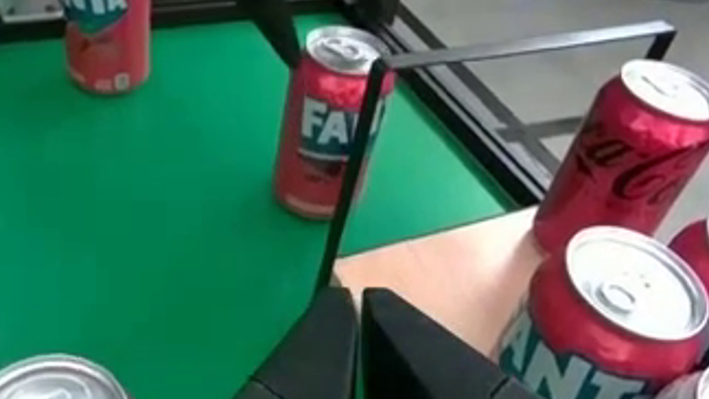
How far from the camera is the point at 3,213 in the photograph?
0.44 m

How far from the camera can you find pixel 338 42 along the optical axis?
44.9 centimetres

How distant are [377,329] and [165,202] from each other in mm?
416

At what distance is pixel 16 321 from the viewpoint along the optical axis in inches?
15.30

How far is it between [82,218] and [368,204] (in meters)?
0.20

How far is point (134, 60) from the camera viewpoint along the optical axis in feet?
1.78

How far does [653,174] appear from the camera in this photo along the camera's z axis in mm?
388

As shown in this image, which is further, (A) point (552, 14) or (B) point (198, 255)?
(A) point (552, 14)

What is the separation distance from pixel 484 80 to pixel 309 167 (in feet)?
6.44

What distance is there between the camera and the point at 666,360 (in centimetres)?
25.8

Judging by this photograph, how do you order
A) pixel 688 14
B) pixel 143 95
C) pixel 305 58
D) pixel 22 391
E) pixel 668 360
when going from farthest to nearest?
pixel 688 14, pixel 143 95, pixel 305 58, pixel 668 360, pixel 22 391

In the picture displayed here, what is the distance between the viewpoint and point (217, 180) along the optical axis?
1.674 ft

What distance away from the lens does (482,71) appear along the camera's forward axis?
2.40 meters

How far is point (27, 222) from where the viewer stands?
44.3 cm

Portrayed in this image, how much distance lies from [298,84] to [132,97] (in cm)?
18.4

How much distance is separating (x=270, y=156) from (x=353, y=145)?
201 millimetres

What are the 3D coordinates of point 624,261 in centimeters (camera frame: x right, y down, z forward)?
(10.2, 2.4, 28.0)

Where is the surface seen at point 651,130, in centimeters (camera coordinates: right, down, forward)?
(15.1, -3.5, 37.6)

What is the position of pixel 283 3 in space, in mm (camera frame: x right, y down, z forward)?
(-39, -105, 381)

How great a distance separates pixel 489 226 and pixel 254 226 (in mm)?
155

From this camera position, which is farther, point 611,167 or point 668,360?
point 611,167

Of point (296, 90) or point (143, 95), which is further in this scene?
point (143, 95)

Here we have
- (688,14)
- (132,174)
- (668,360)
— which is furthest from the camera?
(688,14)
